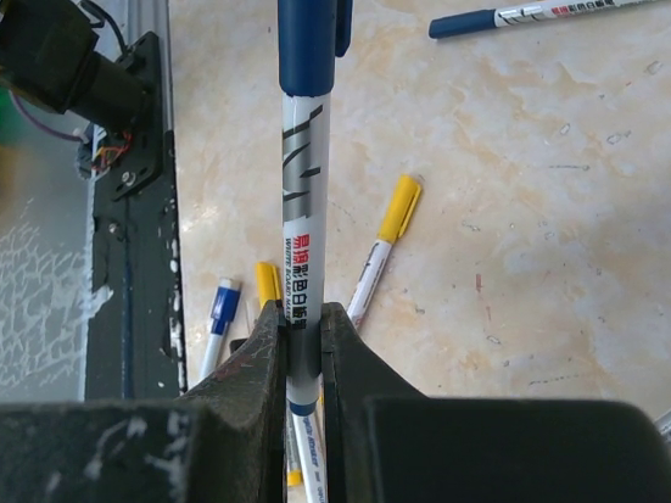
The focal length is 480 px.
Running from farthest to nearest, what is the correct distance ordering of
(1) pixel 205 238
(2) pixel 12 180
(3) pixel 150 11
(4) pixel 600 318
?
(2) pixel 12 180 > (3) pixel 150 11 > (1) pixel 205 238 > (4) pixel 600 318

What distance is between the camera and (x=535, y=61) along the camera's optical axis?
27.0 centimetres

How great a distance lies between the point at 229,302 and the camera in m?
0.337

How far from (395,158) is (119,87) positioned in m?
0.301

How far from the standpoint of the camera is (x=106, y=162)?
48.8 cm

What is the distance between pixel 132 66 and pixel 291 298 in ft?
1.624

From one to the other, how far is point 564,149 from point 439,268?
0.089 metres

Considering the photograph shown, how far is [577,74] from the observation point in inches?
10.00

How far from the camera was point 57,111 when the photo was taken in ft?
1.365

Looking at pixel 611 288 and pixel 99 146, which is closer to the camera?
pixel 611 288

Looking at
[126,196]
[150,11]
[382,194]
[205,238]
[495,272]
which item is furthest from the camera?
[150,11]

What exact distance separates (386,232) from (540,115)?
4.13 inches

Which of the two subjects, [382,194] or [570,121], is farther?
[382,194]

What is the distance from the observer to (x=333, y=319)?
0.125m

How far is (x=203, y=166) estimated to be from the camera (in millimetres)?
413

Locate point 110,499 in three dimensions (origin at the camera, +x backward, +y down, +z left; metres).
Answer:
(-0.030, 0.016, 0.014)

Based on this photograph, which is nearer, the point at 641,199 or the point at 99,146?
the point at 641,199

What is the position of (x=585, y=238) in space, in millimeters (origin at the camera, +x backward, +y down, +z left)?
(-230, -7, -120)

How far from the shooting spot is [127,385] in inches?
14.91

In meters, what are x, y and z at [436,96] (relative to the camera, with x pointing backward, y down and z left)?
(-0.300, -0.097, -0.063)

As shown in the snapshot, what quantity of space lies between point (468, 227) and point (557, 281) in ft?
0.180

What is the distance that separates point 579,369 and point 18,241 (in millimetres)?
604

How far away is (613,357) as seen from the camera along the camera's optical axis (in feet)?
0.691
